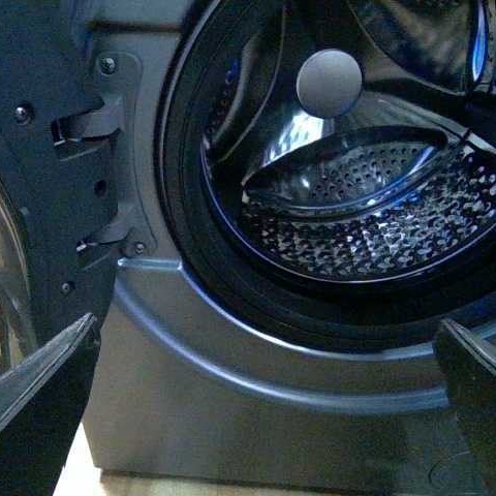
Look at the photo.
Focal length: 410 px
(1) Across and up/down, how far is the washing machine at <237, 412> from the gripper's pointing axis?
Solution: 0.4 cm right, 31.5 cm down
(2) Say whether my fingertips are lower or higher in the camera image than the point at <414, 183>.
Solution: lower
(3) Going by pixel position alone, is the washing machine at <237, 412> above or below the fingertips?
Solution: below
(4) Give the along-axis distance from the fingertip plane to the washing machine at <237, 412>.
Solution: 22.9 cm
